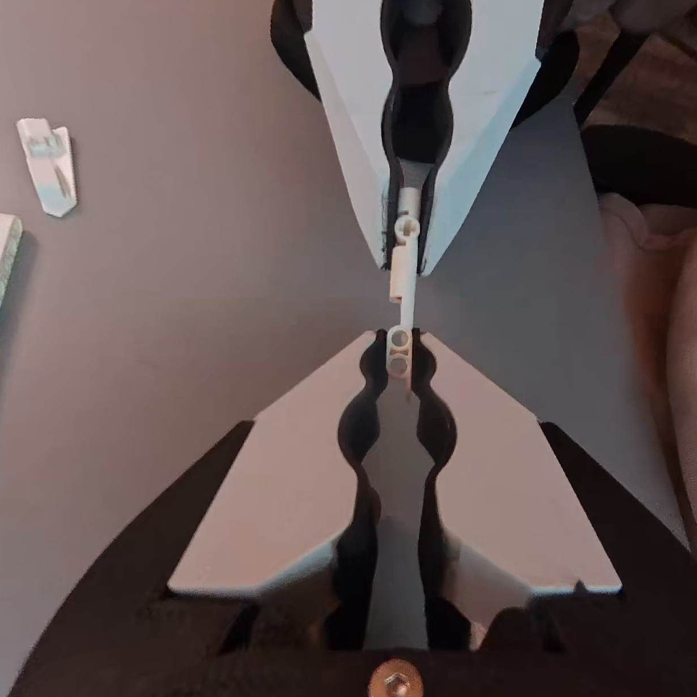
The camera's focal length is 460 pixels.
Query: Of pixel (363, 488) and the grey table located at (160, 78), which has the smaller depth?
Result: pixel (363, 488)
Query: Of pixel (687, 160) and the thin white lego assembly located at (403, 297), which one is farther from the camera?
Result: pixel (687, 160)
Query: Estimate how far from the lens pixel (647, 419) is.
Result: approx. 7.5 inches
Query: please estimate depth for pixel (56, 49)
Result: approx. 8.4 inches
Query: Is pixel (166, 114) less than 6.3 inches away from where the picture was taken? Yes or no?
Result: no
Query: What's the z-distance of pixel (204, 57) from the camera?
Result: approx. 9.1 inches
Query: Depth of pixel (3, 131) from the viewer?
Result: approx. 7.5 inches
